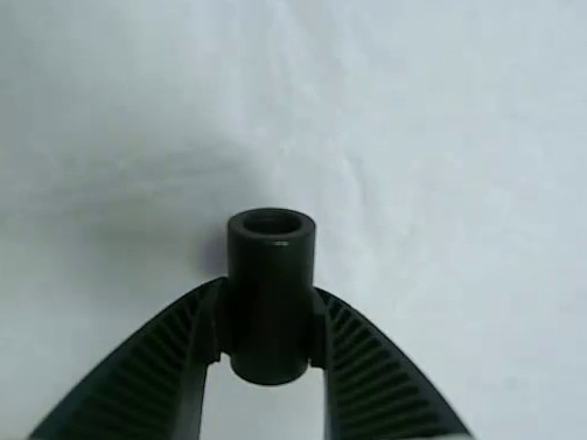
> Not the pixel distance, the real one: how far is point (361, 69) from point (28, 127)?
Roughly 7.9 centimeters
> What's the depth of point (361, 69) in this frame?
Roughly 11.7 centimeters
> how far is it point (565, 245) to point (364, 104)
Roughly 6.3 centimeters
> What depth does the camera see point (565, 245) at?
Roughly 13.3 centimeters
